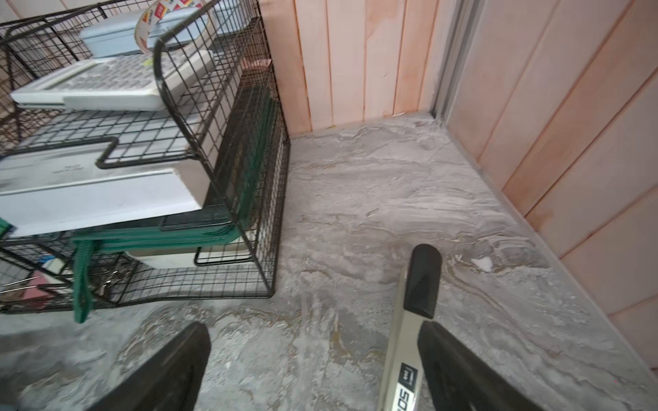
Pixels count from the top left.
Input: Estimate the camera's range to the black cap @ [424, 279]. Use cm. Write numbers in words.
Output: twenty-one centimetres
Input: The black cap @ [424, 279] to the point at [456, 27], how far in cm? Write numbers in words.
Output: forty-one centimetres
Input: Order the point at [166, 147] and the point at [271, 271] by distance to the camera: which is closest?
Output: the point at [166, 147]
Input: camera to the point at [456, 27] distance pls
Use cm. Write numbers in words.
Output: thirty-nine centimetres
